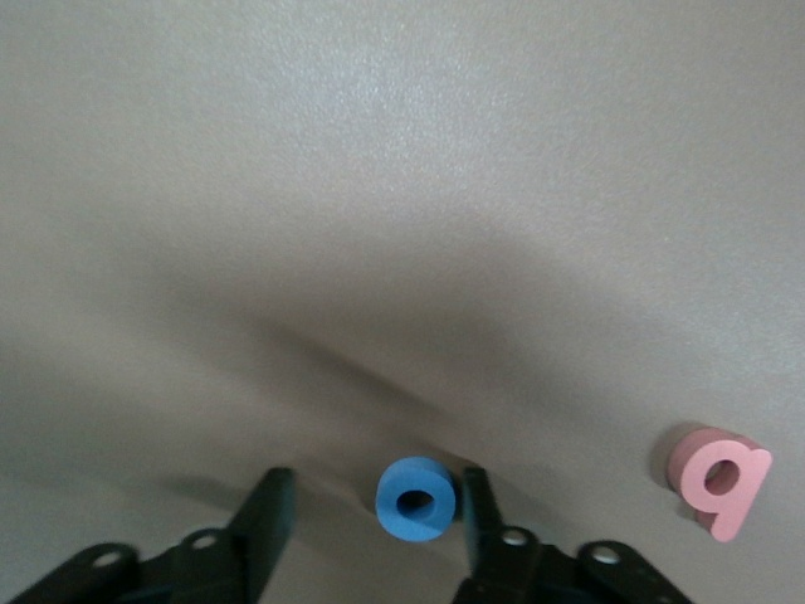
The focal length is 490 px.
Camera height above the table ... 0.141 m
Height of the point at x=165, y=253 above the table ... 0.000 m
